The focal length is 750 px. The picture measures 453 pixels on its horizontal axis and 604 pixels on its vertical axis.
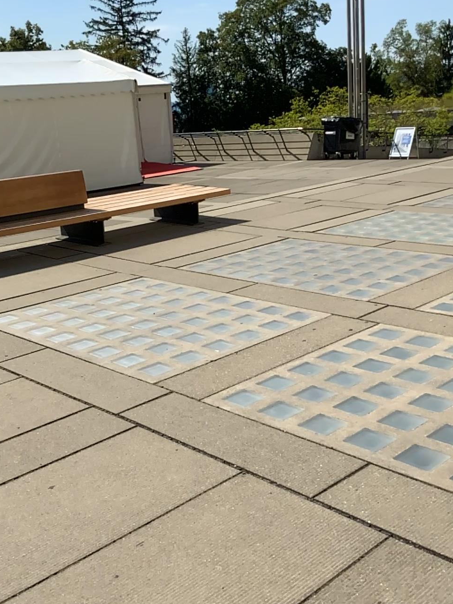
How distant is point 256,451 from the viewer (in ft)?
10.9

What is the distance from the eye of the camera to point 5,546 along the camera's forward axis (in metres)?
2.75

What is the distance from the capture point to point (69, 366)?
4.58 metres

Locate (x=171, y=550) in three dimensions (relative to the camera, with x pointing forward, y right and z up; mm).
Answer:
(2668, -197, -893)

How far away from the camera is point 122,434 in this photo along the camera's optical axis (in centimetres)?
364

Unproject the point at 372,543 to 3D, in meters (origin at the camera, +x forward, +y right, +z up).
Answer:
(2.63, 0.52, -0.85)

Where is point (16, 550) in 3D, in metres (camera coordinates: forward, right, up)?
(2.73, -0.77, -0.92)

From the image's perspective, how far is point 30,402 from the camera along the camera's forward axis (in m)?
4.12

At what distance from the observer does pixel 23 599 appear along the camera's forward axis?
96.5 inches

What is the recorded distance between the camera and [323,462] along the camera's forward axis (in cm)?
318

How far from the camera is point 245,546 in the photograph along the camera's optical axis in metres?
2.66

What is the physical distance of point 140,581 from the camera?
8.21 ft
